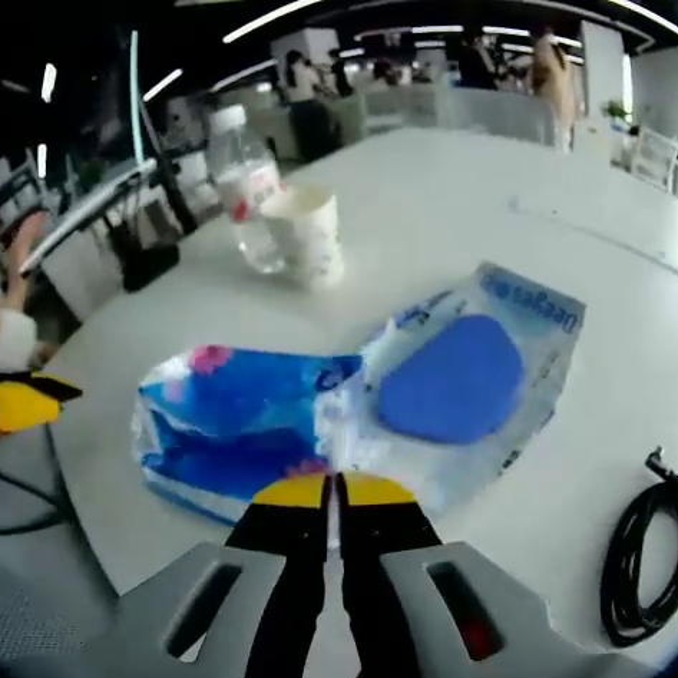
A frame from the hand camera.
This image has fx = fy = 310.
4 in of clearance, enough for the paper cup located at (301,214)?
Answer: Yep
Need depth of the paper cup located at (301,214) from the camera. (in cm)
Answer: 23.2 cm
